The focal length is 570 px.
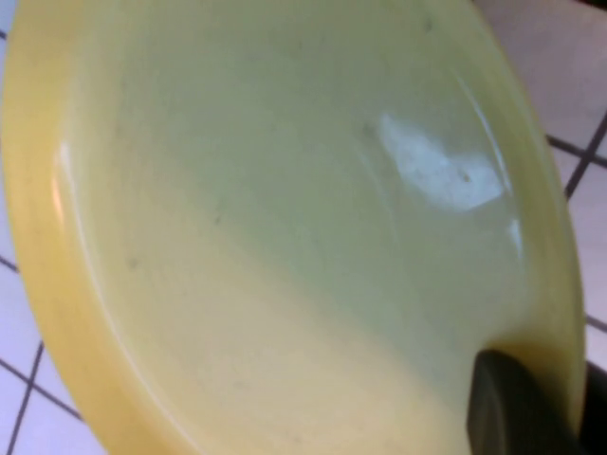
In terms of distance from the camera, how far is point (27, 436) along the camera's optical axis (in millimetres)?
308

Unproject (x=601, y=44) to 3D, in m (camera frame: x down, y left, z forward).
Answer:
(-0.058, -0.093, 0.175)

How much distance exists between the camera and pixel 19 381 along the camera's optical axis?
0.30 metres

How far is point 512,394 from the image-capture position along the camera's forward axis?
9.4 centimetres

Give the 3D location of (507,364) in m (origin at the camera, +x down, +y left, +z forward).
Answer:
(0.024, -0.038, 0.105)

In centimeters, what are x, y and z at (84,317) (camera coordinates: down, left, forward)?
(3.2, 8.0, 21.8)

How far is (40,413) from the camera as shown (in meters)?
0.30

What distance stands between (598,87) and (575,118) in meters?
0.01

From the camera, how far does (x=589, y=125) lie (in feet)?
0.59

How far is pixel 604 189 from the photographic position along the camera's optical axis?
182 mm

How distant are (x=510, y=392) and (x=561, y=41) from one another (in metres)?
0.13

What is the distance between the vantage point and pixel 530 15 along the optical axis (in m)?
0.18

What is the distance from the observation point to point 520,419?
0.284 feet

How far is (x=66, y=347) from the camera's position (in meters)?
0.22
